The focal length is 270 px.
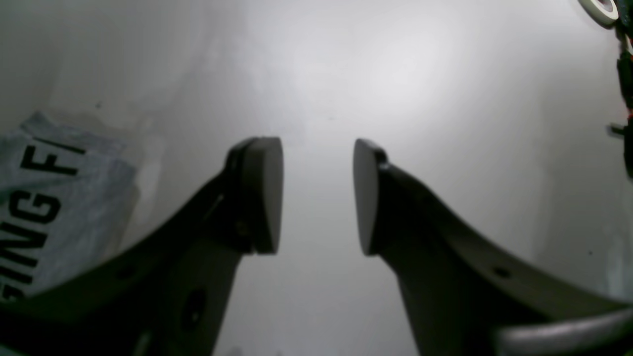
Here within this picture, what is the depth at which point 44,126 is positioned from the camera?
243 mm

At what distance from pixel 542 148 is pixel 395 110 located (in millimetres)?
221

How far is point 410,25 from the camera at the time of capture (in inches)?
14.66

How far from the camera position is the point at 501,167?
0.349m

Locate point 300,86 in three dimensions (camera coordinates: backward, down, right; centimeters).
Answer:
(-31.2, -10.5, -2.0)

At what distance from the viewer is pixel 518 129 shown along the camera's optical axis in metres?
0.370

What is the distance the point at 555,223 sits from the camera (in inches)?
13.64

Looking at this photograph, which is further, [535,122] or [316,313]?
[535,122]

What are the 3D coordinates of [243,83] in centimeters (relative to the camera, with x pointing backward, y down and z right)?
(-29.7, -10.4, -8.1)

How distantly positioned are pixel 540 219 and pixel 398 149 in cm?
20.8

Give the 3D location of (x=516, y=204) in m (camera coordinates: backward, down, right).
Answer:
(-0.341, 0.033, 0.252)

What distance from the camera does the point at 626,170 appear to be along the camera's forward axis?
39.3cm

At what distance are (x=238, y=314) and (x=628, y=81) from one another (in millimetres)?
663

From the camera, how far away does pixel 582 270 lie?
339 millimetres

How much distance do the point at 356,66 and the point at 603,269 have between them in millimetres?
413

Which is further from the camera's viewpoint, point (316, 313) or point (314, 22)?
point (314, 22)

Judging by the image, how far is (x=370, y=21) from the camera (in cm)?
35.8

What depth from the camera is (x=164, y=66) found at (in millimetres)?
281

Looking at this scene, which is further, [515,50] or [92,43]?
[515,50]

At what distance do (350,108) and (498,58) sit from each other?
253mm

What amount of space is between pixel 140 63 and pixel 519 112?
0.475m
